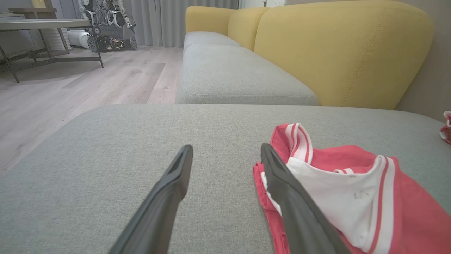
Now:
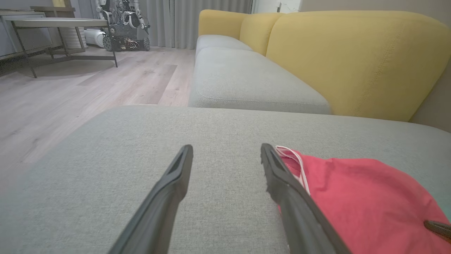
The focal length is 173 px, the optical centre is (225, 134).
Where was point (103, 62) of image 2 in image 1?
[88, 63]
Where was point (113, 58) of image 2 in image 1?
[99, 58]
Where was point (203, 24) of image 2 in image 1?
[190, 21]
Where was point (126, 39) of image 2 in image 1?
[111, 39]
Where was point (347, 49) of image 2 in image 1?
[331, 40]
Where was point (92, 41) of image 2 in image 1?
[77, 42]
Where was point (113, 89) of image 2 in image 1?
[99, 90]
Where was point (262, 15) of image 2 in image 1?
[249, 10]
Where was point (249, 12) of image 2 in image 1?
[236, 7]
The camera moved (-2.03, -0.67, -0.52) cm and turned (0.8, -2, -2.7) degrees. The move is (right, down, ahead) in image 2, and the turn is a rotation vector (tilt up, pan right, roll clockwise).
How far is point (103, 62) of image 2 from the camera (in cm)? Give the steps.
In image 1: (88, 63)
Lens distortion: too large to triangulate
Depth ≈ 205.5 cm
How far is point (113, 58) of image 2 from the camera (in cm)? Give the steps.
In image 1: (99, 58)
Lens distortion: small
Corrected for the turn = (99, 58) rotated by (-0.8, 2, 2.7) degrees = (112, 57)
Disparity in x = 112 - 113 = -1 px, too small to triangulate
Depth ≈ 187.8 cm
